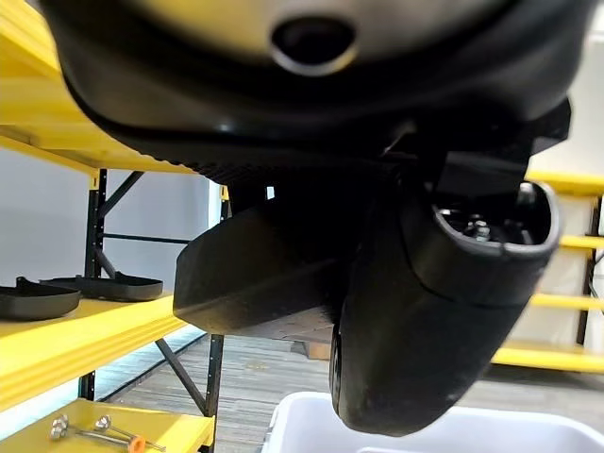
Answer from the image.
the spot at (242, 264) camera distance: 104 millimeters
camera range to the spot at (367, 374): 87 millimeters
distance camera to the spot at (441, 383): 80 millimeters
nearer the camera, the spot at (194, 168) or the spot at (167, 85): the spot at (167, 85)
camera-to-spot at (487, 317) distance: 67 millimeters
